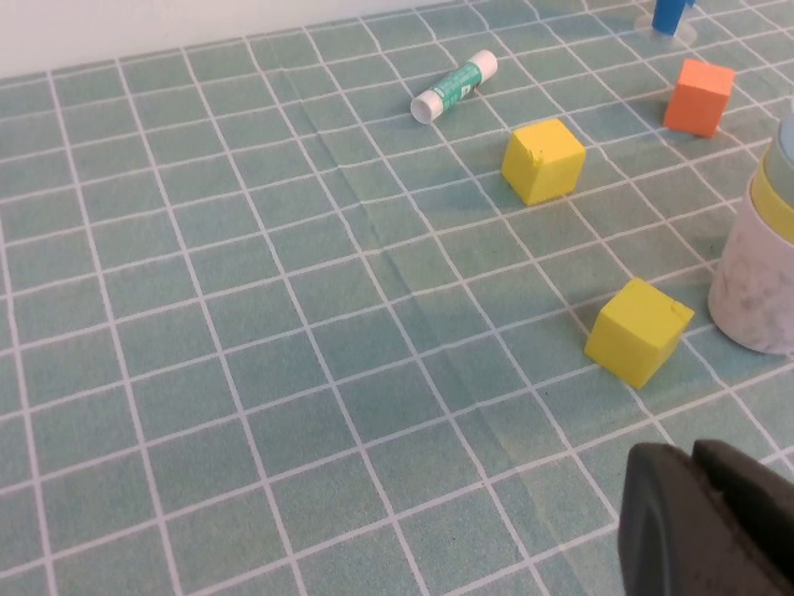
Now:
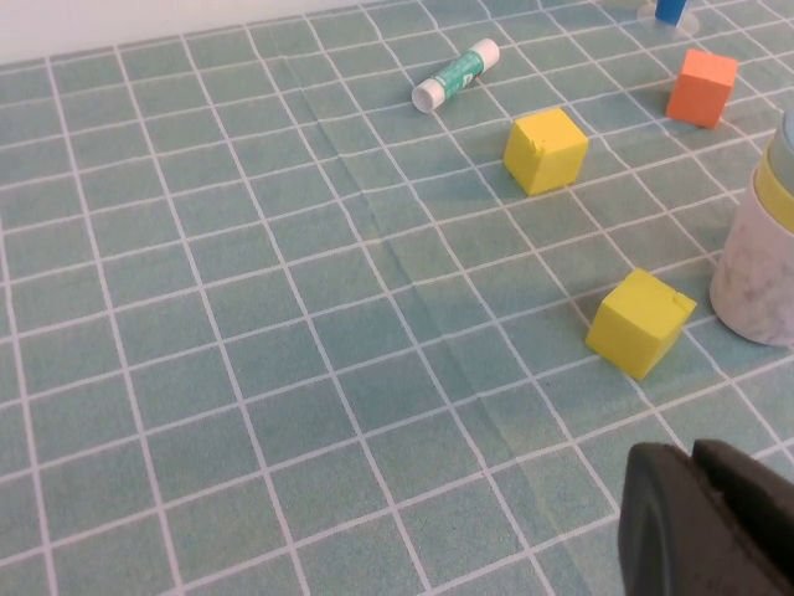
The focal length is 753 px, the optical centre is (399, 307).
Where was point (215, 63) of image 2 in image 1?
[215, 76]
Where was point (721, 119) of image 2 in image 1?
[718, 128]
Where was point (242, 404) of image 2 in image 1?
[242, 415]
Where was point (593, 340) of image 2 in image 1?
[592, 349]
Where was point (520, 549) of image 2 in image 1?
[520, 559]
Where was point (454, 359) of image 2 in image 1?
[454, 369]
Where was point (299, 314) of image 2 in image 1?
[299, 325]
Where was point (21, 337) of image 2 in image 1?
[23, 348]
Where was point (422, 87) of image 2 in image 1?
[421, 98]
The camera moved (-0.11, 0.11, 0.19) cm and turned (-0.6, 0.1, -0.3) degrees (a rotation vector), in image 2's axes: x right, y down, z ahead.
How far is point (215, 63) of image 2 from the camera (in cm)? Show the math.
In image 1: (215, 76)
Lens distortion: small
Corrected for the turn = (215, 76) rotated by (0.6, -0.1, 0.3) degrees = (214, 66)
Parallax in y = 66 − 63 = 3 px, too small to triangulate
Depth ≈ 55.0 cm
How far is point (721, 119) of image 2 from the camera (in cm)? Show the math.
In image 1: (718, 128)
Lens distortion: small
Corrected for the turn = (718, 128) rotated by (0.6, -0.1, 0.3) degrees = (718, 121)
Parallax in x = 718 − 721 = -3 px, too small to triangulate
Depth ≈ 54.4 cm
